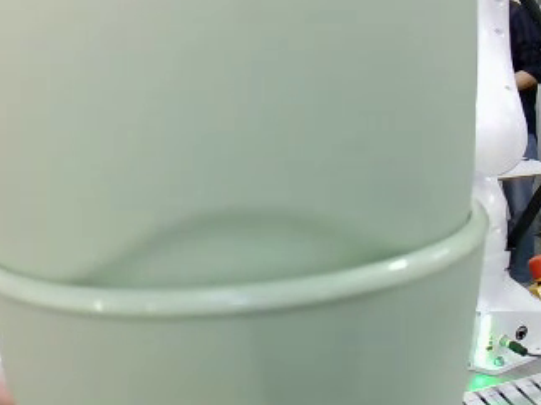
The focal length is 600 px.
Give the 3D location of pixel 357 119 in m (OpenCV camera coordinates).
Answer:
(0.009, -0.009, 0.064)

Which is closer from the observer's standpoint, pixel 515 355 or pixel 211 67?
pixel 211 67

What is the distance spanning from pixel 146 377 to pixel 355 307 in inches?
0.98

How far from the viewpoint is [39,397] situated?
0.073 meters

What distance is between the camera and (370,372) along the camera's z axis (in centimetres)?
7.0

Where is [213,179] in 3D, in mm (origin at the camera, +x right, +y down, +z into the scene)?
(-6, -2, 62)

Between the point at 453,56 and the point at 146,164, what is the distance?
1.54 inches

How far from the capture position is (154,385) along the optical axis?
0.065 m

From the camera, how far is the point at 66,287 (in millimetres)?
66

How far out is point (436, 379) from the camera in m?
0.077

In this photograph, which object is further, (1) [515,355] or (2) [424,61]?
(1) [515,355]

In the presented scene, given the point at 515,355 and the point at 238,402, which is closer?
the point at 238,402

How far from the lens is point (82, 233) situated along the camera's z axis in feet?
0.211

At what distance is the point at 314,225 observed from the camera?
0.065 metres

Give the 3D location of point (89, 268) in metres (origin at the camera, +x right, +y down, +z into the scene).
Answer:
(-0.020, 0.007, 0.065)

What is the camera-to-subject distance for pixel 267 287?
6.4 cm

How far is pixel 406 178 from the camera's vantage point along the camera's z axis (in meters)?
0.069

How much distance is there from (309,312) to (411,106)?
2.6 centimetres

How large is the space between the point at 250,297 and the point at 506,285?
2.843 ft
